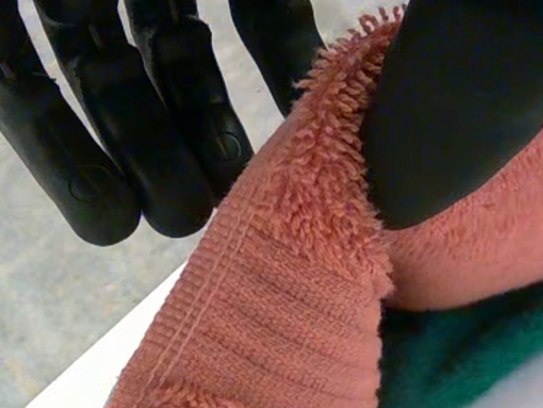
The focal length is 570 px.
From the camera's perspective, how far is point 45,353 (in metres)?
0.579

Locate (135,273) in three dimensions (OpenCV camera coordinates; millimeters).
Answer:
(-147, 75, 605)

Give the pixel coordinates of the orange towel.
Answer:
(269, 385)

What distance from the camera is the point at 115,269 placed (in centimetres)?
59.6

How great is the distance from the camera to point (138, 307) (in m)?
0.600

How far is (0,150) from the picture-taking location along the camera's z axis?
0.544 m

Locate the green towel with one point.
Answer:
(472, 355)

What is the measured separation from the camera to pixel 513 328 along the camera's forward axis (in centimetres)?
21.2

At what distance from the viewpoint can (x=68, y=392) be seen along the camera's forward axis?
533 mm

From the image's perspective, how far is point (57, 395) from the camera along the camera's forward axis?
0.545 meters

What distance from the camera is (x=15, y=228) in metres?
0.555
